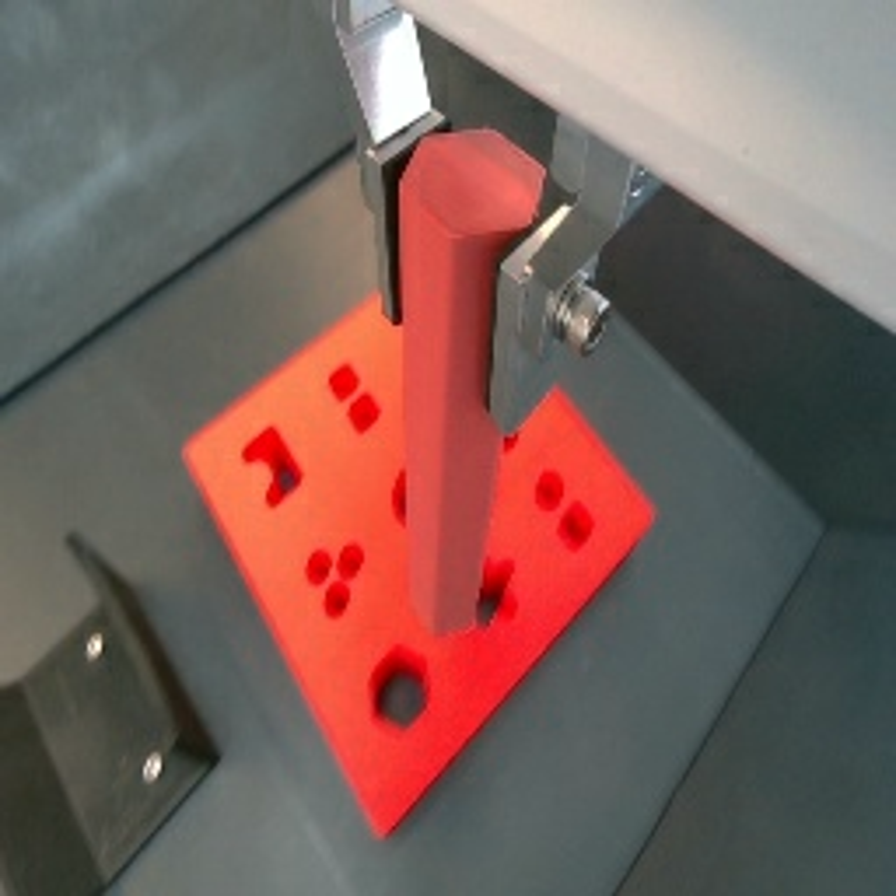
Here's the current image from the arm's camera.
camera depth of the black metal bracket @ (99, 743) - 343 mm
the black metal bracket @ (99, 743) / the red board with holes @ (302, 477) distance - 178 mm
